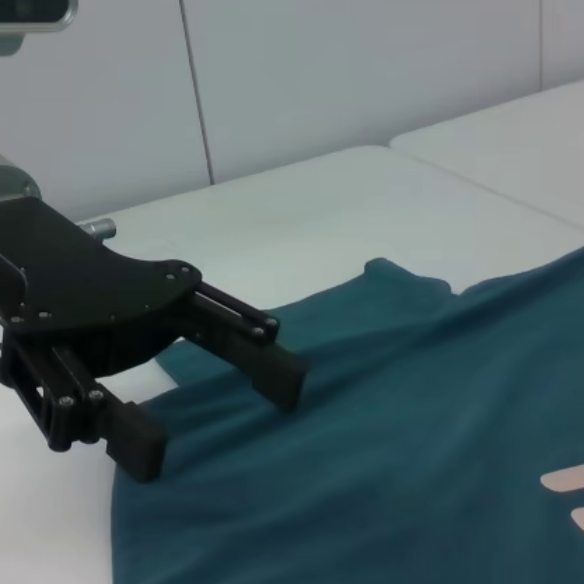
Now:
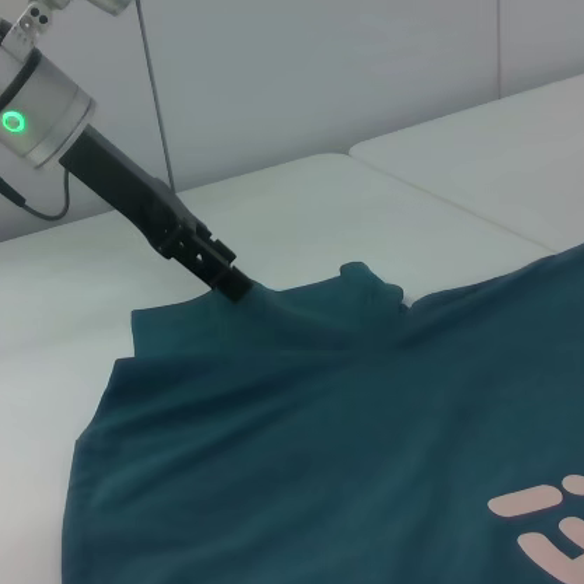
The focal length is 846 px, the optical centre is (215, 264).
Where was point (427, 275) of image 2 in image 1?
[475, 264]
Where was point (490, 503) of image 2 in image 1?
[543, 479]
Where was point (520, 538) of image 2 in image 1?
[574, 513]
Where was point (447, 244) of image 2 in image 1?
[492, 232]
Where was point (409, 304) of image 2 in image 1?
[458, 293]
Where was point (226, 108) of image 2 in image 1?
[266, 102]
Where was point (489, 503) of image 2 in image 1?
[541, 479]
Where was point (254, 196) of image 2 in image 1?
[294, 188]
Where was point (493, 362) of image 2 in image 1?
[542, 344]
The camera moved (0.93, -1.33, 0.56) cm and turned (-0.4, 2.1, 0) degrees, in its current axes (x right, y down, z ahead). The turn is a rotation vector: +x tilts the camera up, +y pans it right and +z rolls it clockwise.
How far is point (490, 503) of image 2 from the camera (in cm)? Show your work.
Match in image 1: (543, 479)
Lens distortion: small
Corrected for the turn = (543, 479) rotated by (0.4, -2.1, 0) degrees = (507, 470)
Disparity in y = 470 − 503 = -33 px
Pixels from centre = 470 − 264 = 206 px
Depth = (focal length × move down − pixels from centre × move ahead) / disparity = (846 × (-1.33) − 206 × 0.56) / (-33) = (-1125.18 − 115.36) / (-33) = -1240.54 / (-33) = 37.6 cm
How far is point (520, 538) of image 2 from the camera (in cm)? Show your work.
Match in image 1: (574, 513)
Lens distortion: small
Corrected for the turn = (574, 513) rotated by (0.4, -2.1, 0) degrees = (537, 503)
Disparity in y = 503 − 538 = -35 px
Pixels from centre = 503 − 264 = 239 px
Depth = (focal length × move down − pixels from centre × move ahead) / disparity = (846 × (-1.33) − 239 × 0.56) / (-35) = (-1125.18 − 133.84) / (-35) = -1259.02 / (-35) = 36.0 cm
